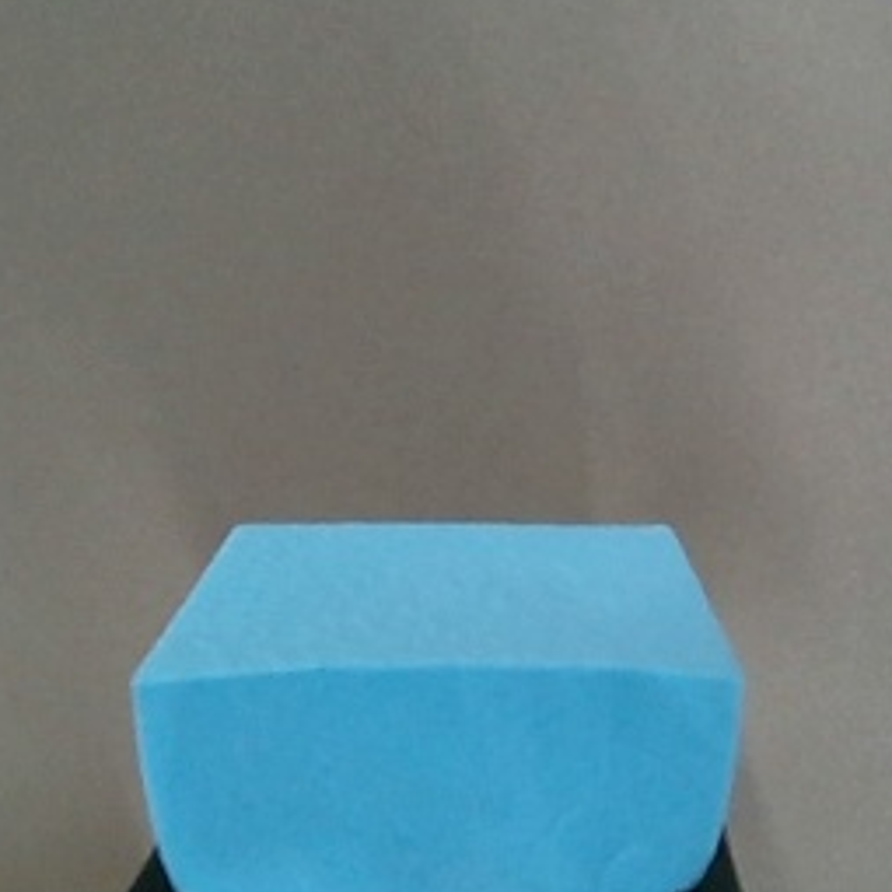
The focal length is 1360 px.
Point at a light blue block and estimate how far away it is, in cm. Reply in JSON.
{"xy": [439, 750], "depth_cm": 12.8}
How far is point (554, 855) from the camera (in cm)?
13.0
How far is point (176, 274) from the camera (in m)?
0.24
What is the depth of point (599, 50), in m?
0.22
